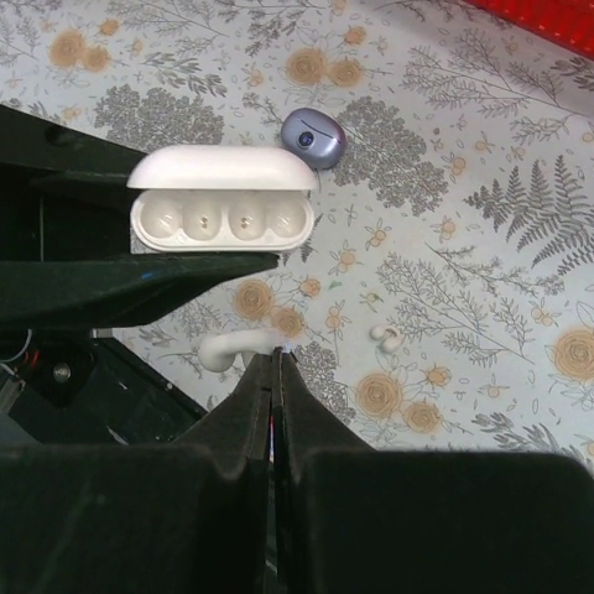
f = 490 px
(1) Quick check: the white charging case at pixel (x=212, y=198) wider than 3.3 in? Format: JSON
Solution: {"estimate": false}
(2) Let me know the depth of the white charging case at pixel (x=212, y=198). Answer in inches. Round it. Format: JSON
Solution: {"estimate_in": 7}
